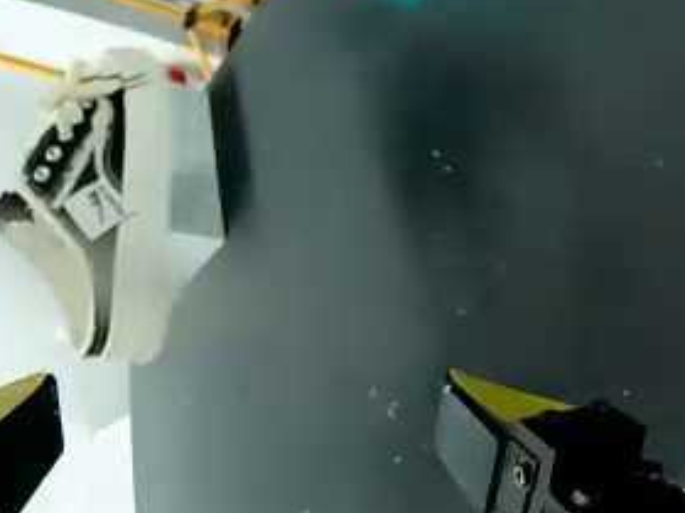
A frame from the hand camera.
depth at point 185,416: 66.0 centimeters
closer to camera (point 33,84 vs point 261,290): point 261,290
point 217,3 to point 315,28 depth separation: 155.7 centimeters
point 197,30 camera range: 220.3 centimeters
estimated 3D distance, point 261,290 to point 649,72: 42.9 centimeters
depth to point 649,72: 24.9 centimeters
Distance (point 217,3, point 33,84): 91.6 centimeters
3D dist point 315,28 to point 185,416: 52.3 centimeters
